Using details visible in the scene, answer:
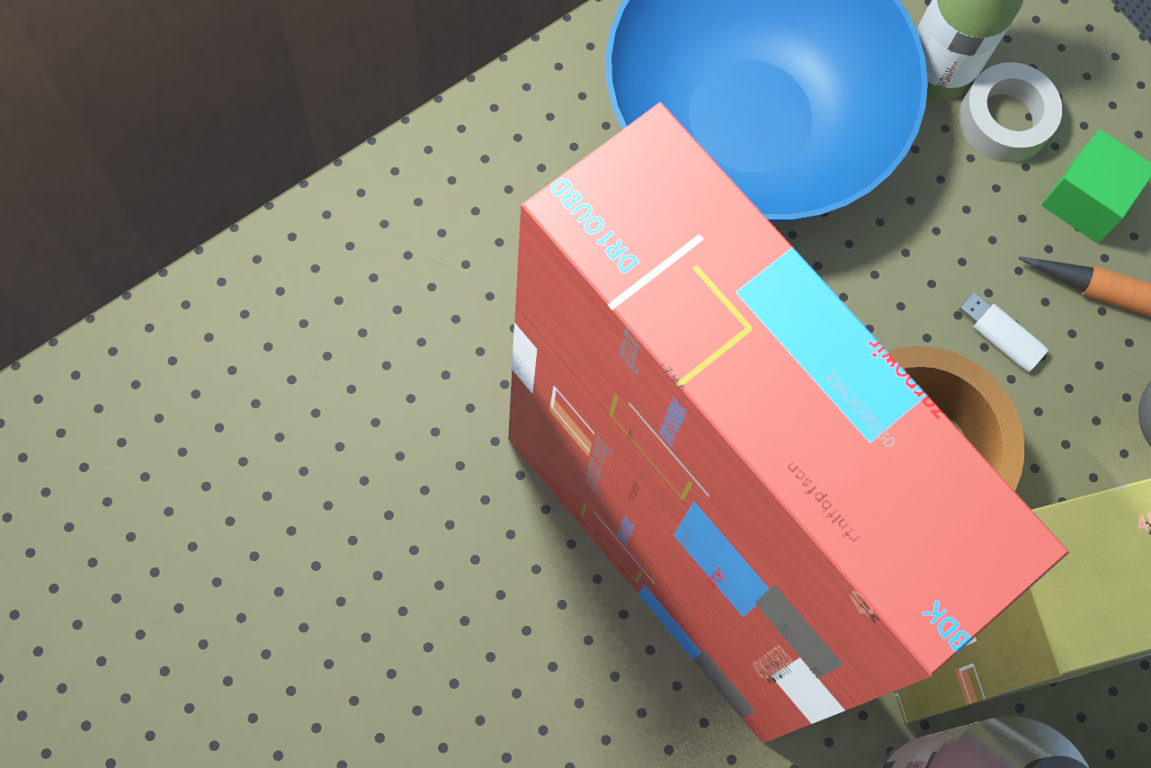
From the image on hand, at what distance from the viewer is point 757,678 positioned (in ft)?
2.233

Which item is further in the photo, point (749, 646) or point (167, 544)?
point (167, 544)

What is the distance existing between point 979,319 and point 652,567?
0.803 ft

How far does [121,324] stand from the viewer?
810 millimetres

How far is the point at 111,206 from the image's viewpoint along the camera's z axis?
1.110 m

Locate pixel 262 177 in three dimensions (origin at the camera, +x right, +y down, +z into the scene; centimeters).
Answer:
(-24.6, -16.2, 122.3)

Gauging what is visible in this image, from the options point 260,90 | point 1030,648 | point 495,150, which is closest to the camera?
point 1030,648

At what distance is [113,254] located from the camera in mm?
1174

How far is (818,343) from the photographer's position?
50.5 cm

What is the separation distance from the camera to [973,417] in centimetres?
79.8

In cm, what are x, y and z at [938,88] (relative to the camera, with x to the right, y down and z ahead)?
(20.1, -16.3, 86.2)

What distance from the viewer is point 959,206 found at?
0.856 m

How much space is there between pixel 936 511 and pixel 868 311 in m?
0.356

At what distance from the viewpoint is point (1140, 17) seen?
1330mm

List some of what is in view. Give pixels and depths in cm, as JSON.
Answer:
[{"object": "box", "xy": [749, 441], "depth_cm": 49.4}]

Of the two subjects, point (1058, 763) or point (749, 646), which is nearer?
point (1058, 763)

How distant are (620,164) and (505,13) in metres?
0.775

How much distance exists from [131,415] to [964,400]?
425mm
